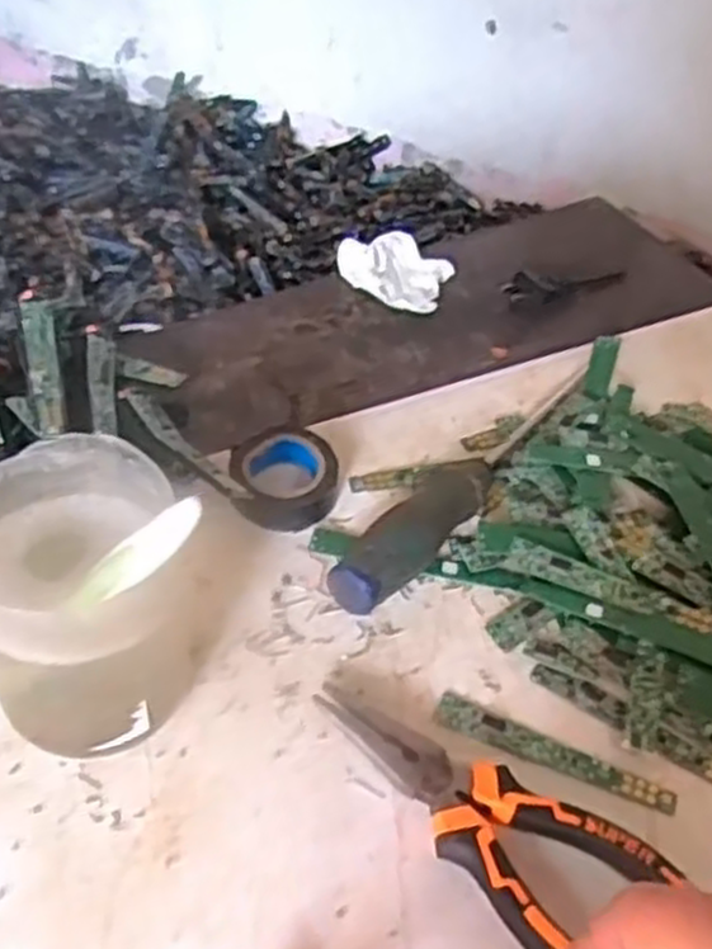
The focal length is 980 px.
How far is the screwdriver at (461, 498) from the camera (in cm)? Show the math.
Opposite edges: (581, 367), (343, 610)
Real size across the line of sight ≈ 16.5 cm
Size in the image = √((581 − 343)² + (610 − 367)²) = 340 px
Depth = focal length × real size / size in the image = 980 × 16.5 / 340 = 47.6 cm
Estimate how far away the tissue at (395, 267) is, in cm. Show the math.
Opposite edges: (339, 242), (439, 297)
Real size across the line of sight ≈ 7.2 cm
Size in the image = √((439 − 339)² + (297 − 242)²) = 114 px
Depth = focal length × real size / size in the image = 980 × 7.2 / 114 = 61.9 cm
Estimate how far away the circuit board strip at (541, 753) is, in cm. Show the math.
Opposite edges: (436, 704), (675, 811)
Real size across the line of sight ≈ 10.6 cm
Size in the image = √((675 − 436)² + (811 − 704)²) = 262 px
Depth = focal length × real size / size in the image = 980 × 10.6 / 262 = 39.6 cm
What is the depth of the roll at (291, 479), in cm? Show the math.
Opposite edges: (229, 476), (341, 476)
Real size across the line of sight ≈ 5.4 cm
Size in the image = 341 − 229 = 112 px
Depth = focal length × real size / size in the image = 980 × 5.4 / 112 = 47.2 cm
